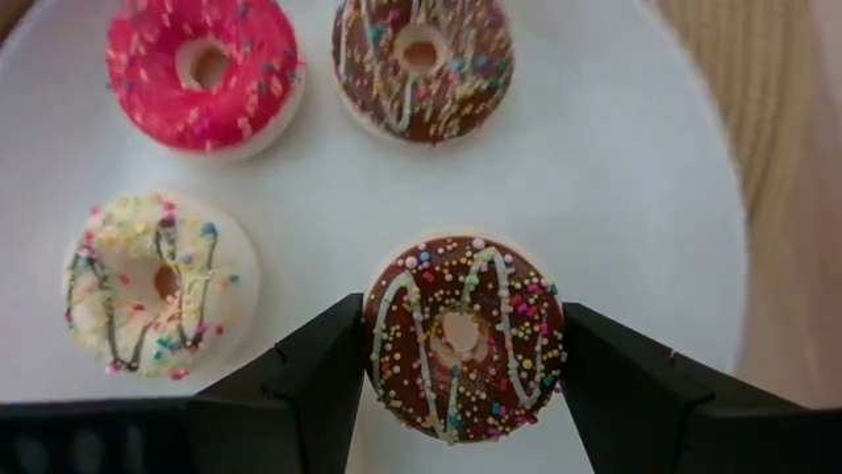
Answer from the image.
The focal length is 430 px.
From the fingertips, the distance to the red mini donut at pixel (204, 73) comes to 9.1 centimeters.
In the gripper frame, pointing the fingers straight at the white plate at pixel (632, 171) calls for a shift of 4.3 centimeters right and 3.5 centimeters up.
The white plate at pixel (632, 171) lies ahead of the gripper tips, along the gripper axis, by 1.2 centimeters.
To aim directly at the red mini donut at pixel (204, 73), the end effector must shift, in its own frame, up.
